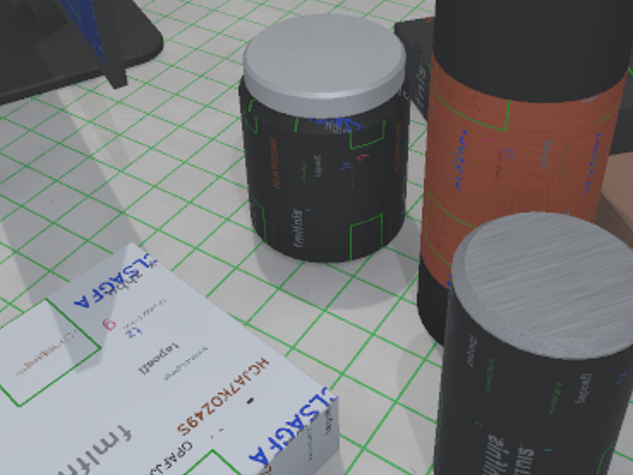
[INFO] the point at column 570, row 54-to-jar at column 326, row 136 depth gap: 0.103 m
[INFO] depth order the point at column 575, row 172 vs the can at column 537, row 374 - farther: the point at column 575, row 172
[INFO] more remote of the point at column 100, row 74 and the point at column 378, row 383: the point at column 100, row 74
[INFO] direct distance the can at column 537, row 374–the jar at column 326, row 136: 0.167 m
